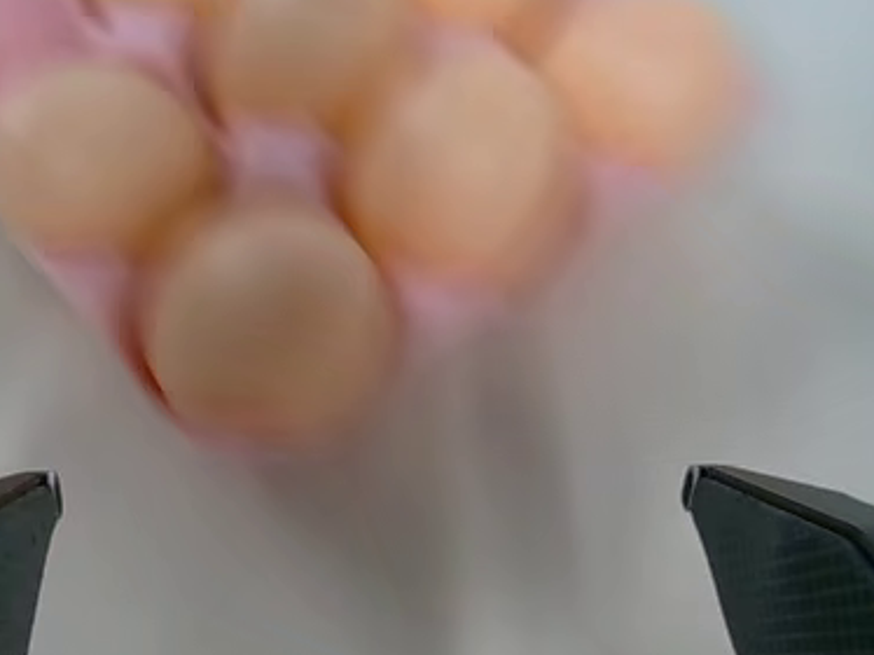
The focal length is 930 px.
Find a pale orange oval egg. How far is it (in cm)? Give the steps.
Location: (267, 312)
Endpoints: (139, 322), (396, 322)
Apparent size = 396 - 139 = 257 px
Actual size ≈ 4.4 cm
Depth = focal length × actual size / apparent size = 930 × 4.4 / 257 = 15.9 cm
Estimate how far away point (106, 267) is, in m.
0.167
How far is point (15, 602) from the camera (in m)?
0.088
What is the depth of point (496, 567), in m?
0.167
